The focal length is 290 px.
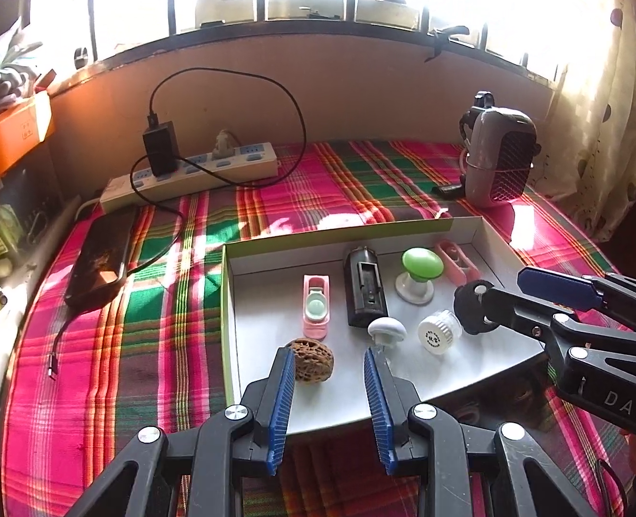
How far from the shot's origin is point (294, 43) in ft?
1.202

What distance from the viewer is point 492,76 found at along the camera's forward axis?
1.430 ft

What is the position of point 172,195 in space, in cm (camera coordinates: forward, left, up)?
(34.6, 19.0, 8.6)

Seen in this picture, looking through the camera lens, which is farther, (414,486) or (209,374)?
(209,374)

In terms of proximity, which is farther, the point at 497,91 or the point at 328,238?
the point at 497,91

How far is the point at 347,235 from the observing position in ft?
0.779

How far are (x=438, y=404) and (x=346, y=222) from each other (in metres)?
0.201

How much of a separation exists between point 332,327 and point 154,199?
0.960ft

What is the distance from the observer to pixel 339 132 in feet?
1.590

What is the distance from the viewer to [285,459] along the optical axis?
5.40 inches

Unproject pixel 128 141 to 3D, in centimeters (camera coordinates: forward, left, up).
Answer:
(38.8, 31.5, 20.0)

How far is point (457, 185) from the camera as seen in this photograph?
36.3 centimetres

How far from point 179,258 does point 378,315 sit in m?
0.191

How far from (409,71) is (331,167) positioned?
0.244 m

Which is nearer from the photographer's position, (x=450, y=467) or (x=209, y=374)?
(x=450, y=467)

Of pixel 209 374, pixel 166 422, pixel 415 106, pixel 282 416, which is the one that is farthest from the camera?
pixel 415 106

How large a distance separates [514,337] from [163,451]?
24.4 centimetres

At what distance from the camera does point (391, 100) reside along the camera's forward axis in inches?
18.07

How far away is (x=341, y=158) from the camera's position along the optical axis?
0.432m

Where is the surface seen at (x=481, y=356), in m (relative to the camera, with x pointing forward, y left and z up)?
(0.184, -0.120, -0.070)

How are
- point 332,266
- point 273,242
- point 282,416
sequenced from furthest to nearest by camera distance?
point 332,266
point 273,242
point 282,416

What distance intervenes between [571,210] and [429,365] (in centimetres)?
74.6

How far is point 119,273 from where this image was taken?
228 mm
